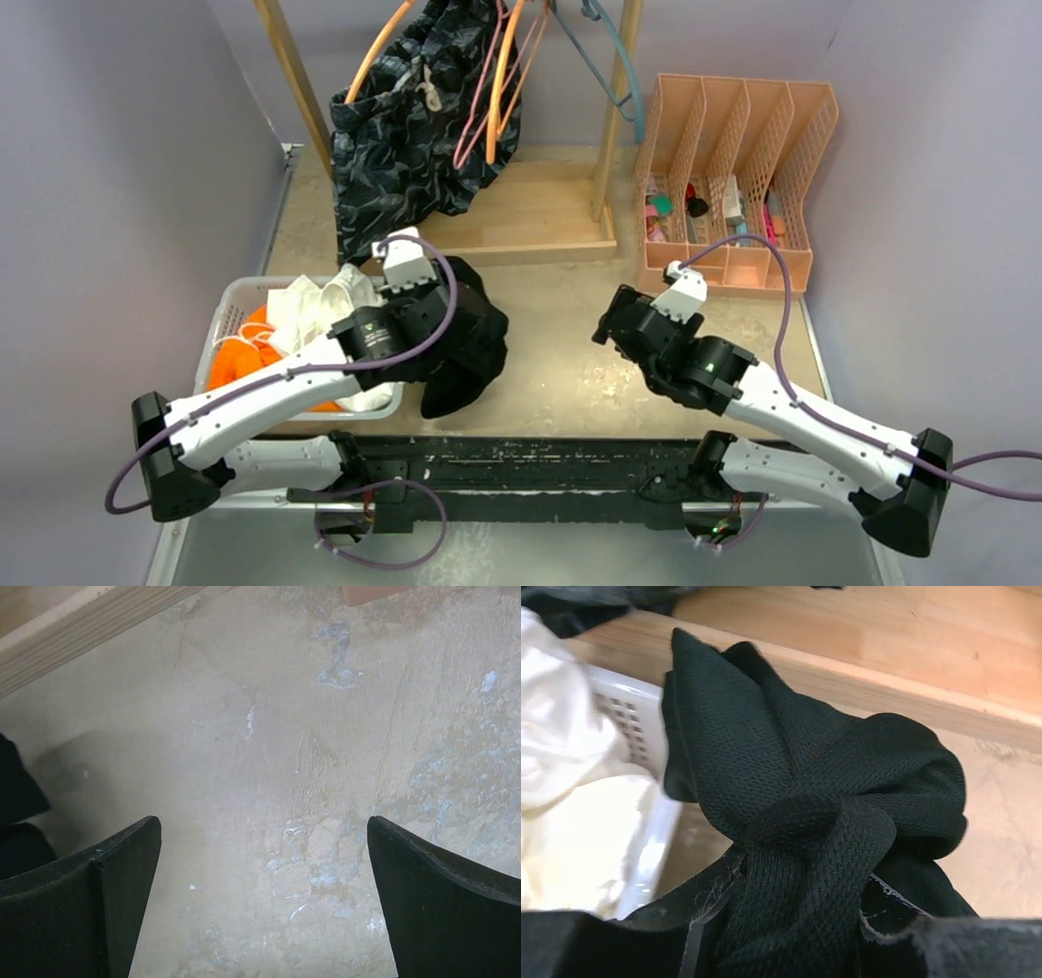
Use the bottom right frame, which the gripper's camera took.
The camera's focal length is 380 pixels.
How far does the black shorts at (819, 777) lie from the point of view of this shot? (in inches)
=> about 4 inches
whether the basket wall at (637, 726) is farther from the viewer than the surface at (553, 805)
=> yep
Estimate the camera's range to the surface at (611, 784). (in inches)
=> about 10 inches
